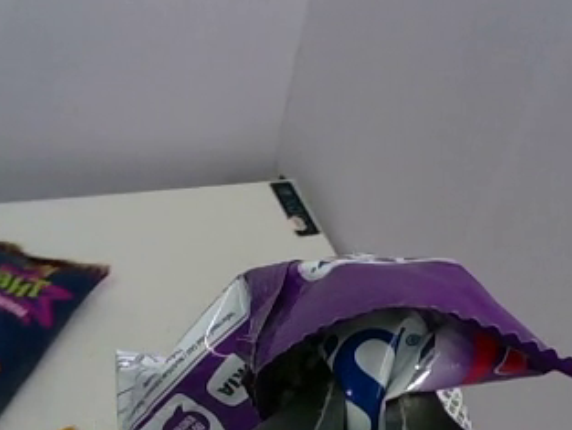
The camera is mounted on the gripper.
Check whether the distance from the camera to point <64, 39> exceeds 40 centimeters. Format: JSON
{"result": true}
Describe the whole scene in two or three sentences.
A crumpled purple packet fills the lower part of the view, close to the camera, above a white surface. A dark blue packet with bright lettering lies at the left edge, and a small dark label sits near the surface's far corner. Plain, pale greyish walls meet in the background.
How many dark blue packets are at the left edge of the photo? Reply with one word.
One
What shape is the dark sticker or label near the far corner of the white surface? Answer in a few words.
A narrow rectangle
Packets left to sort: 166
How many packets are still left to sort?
There are 166 packets left to sort.
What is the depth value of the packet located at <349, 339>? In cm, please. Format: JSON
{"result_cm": 12.1}
